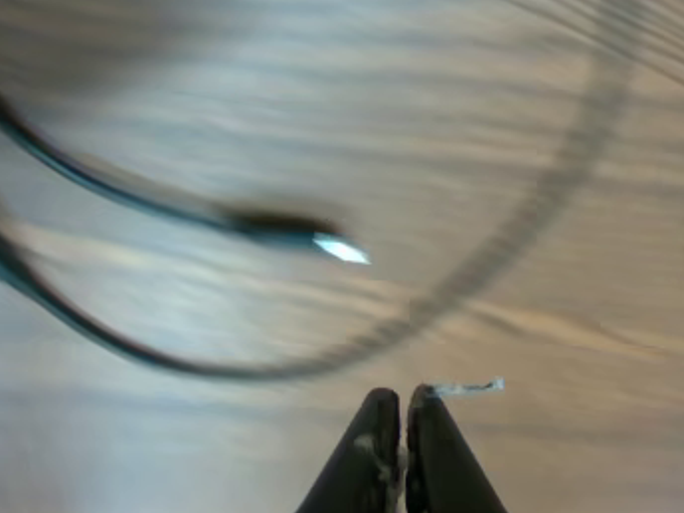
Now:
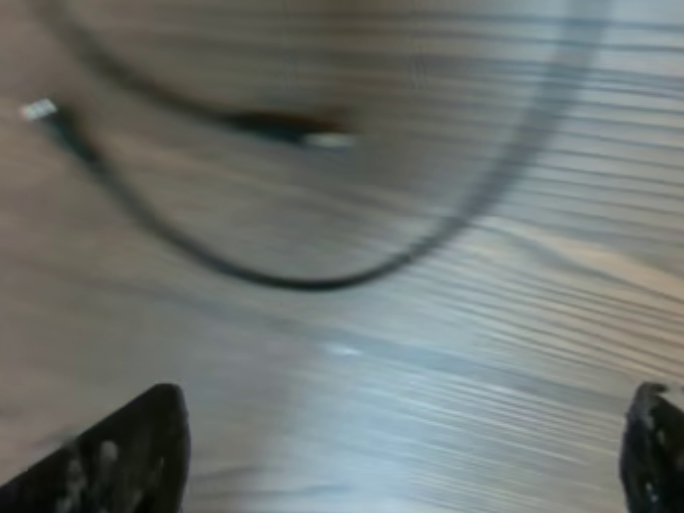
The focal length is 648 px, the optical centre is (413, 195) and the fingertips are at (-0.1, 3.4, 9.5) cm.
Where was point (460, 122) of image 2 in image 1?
[450, 220]
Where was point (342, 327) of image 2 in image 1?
[313, 406]
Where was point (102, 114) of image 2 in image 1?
[15, 209]
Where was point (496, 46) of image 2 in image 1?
[502, 154]
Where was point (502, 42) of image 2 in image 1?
[509, 150]
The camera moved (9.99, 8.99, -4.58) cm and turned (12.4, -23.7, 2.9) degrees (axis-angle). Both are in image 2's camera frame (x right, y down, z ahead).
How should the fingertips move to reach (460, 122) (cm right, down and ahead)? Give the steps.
In image 1: (450, 220)
Lens distortion: small
Without the rotation = (450, 220) rotated by (-12.4, 23.7, -2.9) degrees = (756, 368)
Parallax in x = 756 - 460 = 296 px
Pixels from centre = 756 - 413 = 343 px
Depth = (focal length × move right - pixels from centre × move ahead) / parallax = (648 × 9.99 - 343 × (-4.58)) / 296 = (6473.52 - (-1570.94)) / 296 = 8044.46 / 296 = 27.2 cm
Right of the camera = (x - centre x) × depth / focal length = (460 - 413) × 27.2 / 648 = 2.0 cm
Down from the camera = (y - centre y) × depth / focal length = (122 - 195) × 27.2 / 648 = -3.1 cm
Offset = (right, down, depth) - fingertips = (2.0, -3.1, 27.2) - (-0.1, 3.4, 9.5) = (2.1, -6.5, 17.7) cm
If I closed now, would that point be between the fingertips? no
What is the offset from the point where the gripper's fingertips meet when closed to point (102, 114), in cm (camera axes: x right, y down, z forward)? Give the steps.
In image 1: (15, 209)
Lens distortion: small
Without the rotation = (15, 209) rotated by (-12.4, 23.7, -2.9) degrees = (323, 353)
Parallax in y = 353 - 114 = 239 px
Pixels from centre = 353 - 195 = 158 px
Depth = (focal length × move down - pixels from centre × move ahead) / parallax = (648 × 8.99 - 158 × (-4.58)) / 239 = (5825.52 - (-723.64)) / 239 = 6549.16 / 239 = 27.4 cm
Right of the camera = (x - centre x) × depth / focal length = (102 - 413) × 27.4 / 648 = -13.2 cm
Down from the camera = (y - centre y) × depth / focal length = (114 - 195) × 27.4 / 648 = -3.4 cm
Offset = (right, down, depth) - fingertips = (-13.2, -3.4, 27.4) - (-0.1, 3.4, 9.5) = (-13.1, -6.8, 17.9) cm
If I closed now, would that point be between the fingertips? no
